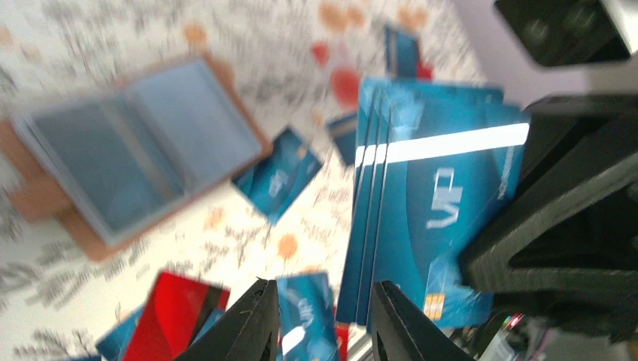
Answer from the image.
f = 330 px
### what's the forward distance to the flat tan leather-like card holder at [128, 165] from the fingertips along the approach axis
a: 13.0 centimeters b: 9.2 centimeters c: 4.6 centimeters d: 6.5 centimeters
a

### what sideways move puts the gripper in line with the flat tan leather-like card holder at [128, 165]?
a: 13.4 centimeters right b: 13.4 centimeters left
b

